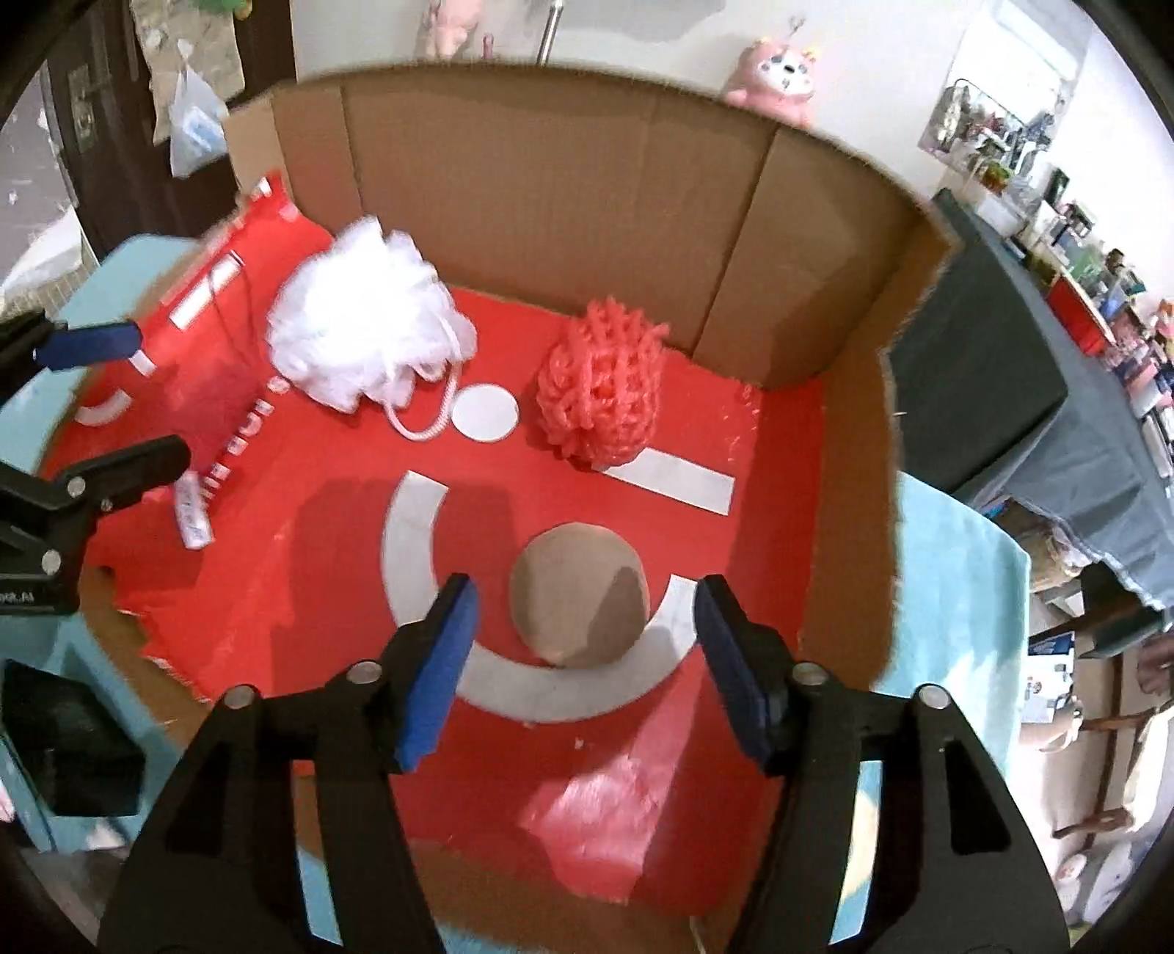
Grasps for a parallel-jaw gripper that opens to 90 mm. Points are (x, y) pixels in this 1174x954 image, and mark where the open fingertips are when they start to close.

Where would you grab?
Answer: [[520, 365], [677, 397]]

